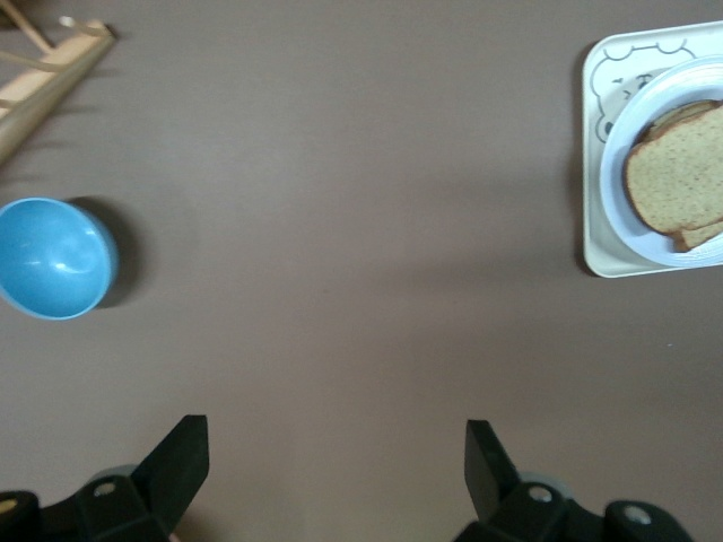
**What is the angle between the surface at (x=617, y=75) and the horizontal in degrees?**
1°

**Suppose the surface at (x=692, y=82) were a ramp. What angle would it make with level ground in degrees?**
3°

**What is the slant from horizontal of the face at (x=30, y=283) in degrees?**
47°

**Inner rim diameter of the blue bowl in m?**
0.129 meters

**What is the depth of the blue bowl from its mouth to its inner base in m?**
0.042 meters

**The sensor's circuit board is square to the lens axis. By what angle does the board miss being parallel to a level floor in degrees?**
12°

